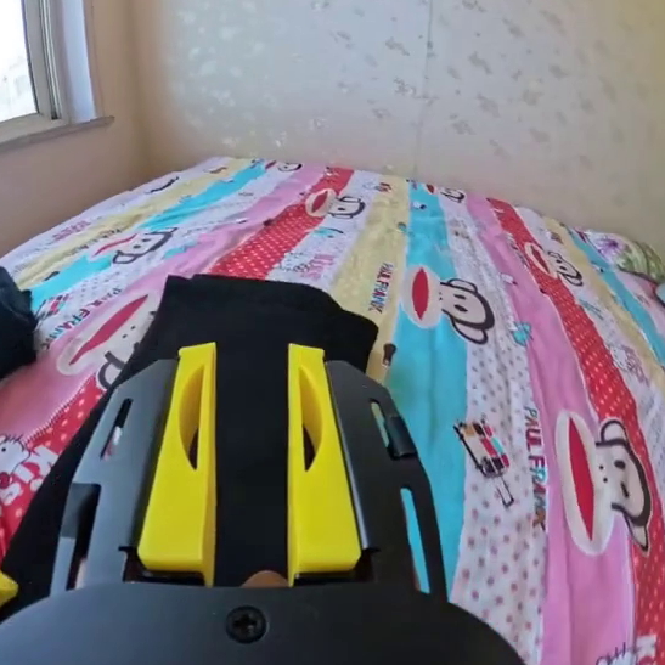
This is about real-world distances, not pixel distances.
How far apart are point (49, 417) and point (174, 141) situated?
1.715 metres

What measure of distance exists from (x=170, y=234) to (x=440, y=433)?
0.743m

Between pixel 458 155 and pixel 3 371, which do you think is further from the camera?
pixel 458 155

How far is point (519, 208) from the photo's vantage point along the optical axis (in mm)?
1369

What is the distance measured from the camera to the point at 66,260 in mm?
625

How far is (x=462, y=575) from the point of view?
0.254 metres

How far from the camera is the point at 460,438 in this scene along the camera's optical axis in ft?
1.289

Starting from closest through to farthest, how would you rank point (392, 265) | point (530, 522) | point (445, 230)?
point (530, 522), point (392, 265), point (445, 230)

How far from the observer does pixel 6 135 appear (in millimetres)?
832

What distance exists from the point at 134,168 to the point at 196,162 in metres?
0.345

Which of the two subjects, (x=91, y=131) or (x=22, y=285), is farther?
(x=91, y=131)

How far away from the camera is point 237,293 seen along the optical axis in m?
0.427

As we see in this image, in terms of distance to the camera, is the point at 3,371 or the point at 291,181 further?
the point at 291,181

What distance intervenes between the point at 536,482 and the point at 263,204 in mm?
953

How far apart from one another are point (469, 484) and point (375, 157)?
1435mm

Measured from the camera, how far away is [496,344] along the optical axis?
22.02 inches

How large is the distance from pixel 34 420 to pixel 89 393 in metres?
0.082

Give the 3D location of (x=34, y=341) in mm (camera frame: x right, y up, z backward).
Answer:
(-467, -4, -399)

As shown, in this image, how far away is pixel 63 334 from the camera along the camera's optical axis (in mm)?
422

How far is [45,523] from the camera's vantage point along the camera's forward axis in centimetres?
19.1

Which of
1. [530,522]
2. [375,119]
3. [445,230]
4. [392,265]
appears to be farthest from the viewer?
[375,119]

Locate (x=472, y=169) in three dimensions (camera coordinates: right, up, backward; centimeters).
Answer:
(63.4, 69.6, -136.8)

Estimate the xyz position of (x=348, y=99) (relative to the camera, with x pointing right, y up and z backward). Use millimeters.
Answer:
(121, 999, -1304)
